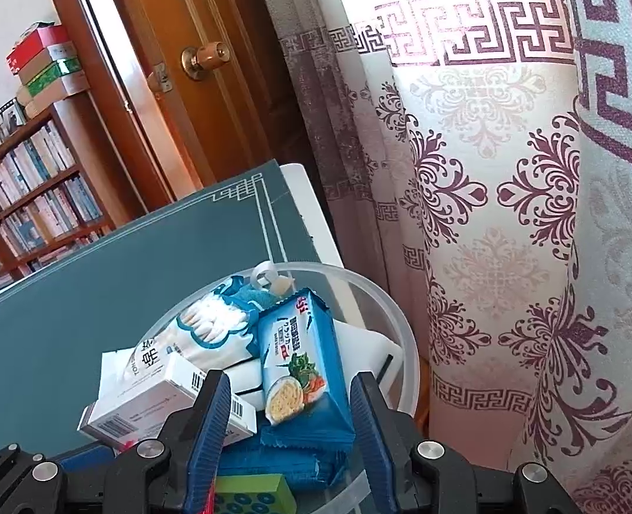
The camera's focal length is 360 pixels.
- Checking: how far is the wooden door at (181, 51) from my camera right now?
- 562 mm.
- Is the bookshelf at (5, 216) nearer to the camera than the blue cracker packet at (299, 363), or the other way round?
- The blue cracker packet.
- Checking: how far is the green block at (255, 502) from my camera right now?
- 156 mm.
